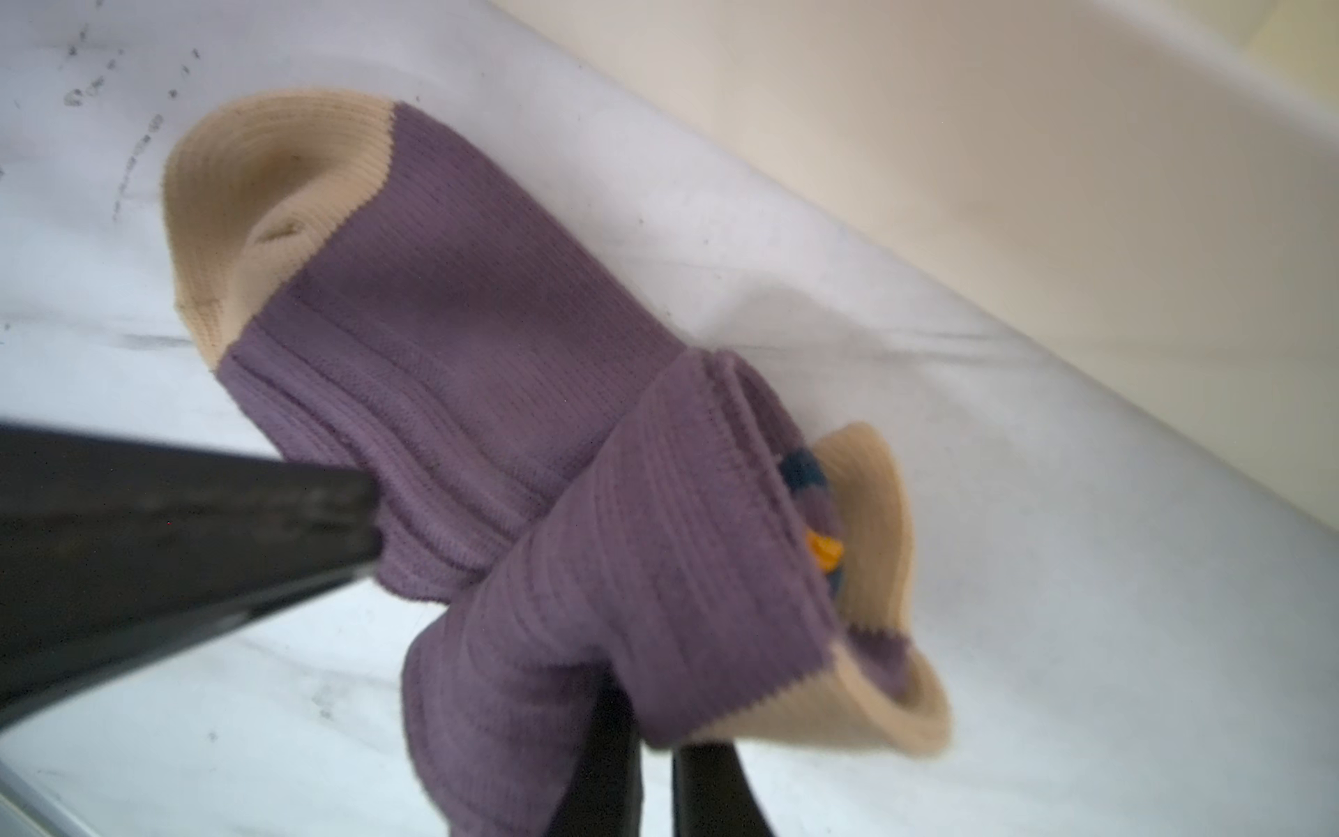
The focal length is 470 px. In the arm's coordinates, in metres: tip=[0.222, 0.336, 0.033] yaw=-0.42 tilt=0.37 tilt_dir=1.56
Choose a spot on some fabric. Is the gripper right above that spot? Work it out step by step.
Fabric: pixel (415, 333)
Going straight down, the gripper lands at: (663, 603)
Error right in the image ~ -0.053 m
Error up in the image ~ 0.062 m
Image right, in the arm's axes = (cos(yaw), sin(yaw)) = (cos(-0.42), sin(-0.42)) = (0.913, -0.408)
Image up, in the arm's axes = (-sin(yaw), cos(yaw)) = (0.408, 0.913)
Move = error right * image right + error up * image up = -0.053 * (0.913, -0.408) + 0.062 * (0.408, 0.913) = (-0.023, 0.078) m
Goal = tip + move = (0.222, 0.336) + (-0.023, 0.078) = (0.199, 0.414) m
Length of the move = sqrt((-0.023)**2 + 0.078**2) = 0.081 m
Lined up (within 0.02 m)? 0.081 >= 0.02, so no
